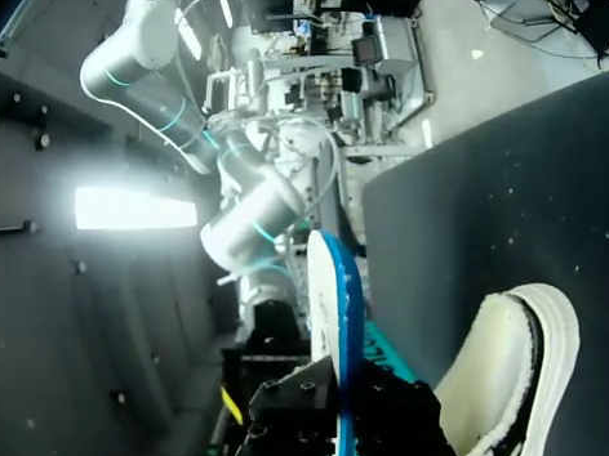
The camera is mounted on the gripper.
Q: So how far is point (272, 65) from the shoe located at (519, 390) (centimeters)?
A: Around 219.7 centimeters.
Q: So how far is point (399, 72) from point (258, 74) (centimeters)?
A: Around 98.2 centimeters.
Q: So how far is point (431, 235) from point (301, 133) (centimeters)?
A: Around 439.0 centimeters.
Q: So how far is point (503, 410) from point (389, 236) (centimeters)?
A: Around 44.3 centimeters.
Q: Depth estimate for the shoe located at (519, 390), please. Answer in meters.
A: Around 0.099 meters.
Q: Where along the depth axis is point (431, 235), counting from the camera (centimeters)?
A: Around 34.2 centimeters.
